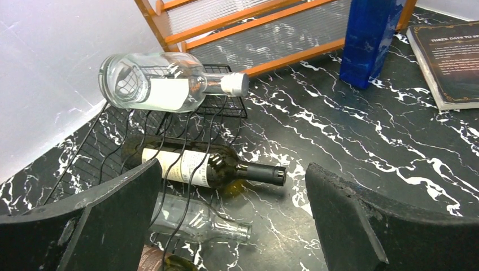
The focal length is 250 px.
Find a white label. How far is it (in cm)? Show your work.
Location: (168, 88)
Opposite edges: (161, 78), (161, 110)
Size in pixels = 110 - 78 = 32 px
True size ≈ 5.0 cm
Distance = focal length · true size / size in pixels = 250 · 5.0 / 32 = 39.1 cm
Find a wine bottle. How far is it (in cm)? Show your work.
Location: (155, 81)
Opposite edges: (173, 52), (173, 112)
Size in pixels = 112 - 52 = 60 px
True size ≈ 9.0 cm
Distance = focal length · true size / size in pixels = 250 · 9.0 / 60 = 37.5 cm
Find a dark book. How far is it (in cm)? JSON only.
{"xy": [444, 43], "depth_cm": 47.4}
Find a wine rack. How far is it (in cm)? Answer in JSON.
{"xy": [94, 166], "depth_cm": 53.8}
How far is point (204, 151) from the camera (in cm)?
39.2
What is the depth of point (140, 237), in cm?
12.1
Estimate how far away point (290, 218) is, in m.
0.387
